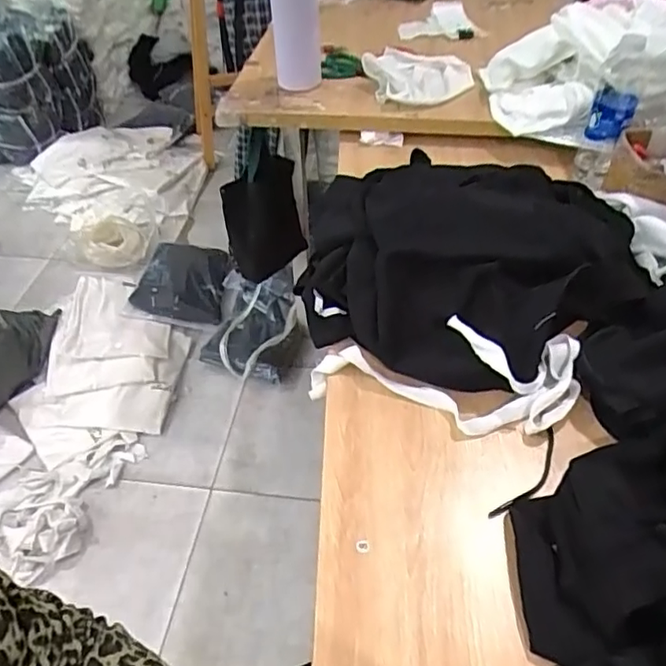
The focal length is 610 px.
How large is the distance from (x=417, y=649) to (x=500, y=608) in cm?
7.8

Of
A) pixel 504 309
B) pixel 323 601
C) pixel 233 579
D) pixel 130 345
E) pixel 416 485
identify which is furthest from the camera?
pixel 130 345

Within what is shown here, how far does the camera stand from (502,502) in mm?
564

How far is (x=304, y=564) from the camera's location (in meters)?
1.262

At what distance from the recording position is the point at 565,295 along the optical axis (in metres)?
0.646

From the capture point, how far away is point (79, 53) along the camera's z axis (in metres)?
2.140

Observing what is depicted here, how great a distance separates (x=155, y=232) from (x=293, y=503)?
1.185 metres

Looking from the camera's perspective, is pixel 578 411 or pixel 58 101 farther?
pixel 58 101

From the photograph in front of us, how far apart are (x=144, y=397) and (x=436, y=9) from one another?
123.1 centimetres

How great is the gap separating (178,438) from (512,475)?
1.096m

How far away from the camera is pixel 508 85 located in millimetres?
1097

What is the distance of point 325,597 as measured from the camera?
0.498m

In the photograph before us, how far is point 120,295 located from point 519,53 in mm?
1203

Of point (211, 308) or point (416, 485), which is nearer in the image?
point (416, 485)

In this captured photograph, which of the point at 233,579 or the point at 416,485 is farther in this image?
the point at 233,579

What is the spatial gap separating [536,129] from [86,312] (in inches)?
47.78

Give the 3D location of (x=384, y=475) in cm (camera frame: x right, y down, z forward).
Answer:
(4.9, 13.5, 57.3)

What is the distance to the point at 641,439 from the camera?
568mm

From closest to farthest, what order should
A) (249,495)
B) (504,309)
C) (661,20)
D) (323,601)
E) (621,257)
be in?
(323,601), (504,309), (621,257), (661,20), (249,495)

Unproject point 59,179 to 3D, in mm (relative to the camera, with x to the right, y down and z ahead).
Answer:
(-968, -544, 2140)

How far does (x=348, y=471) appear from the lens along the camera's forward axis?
1.897 ft

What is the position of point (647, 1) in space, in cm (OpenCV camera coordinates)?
(49.7, -52.4, 95.6)

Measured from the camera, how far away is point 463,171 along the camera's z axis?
35.19 inches
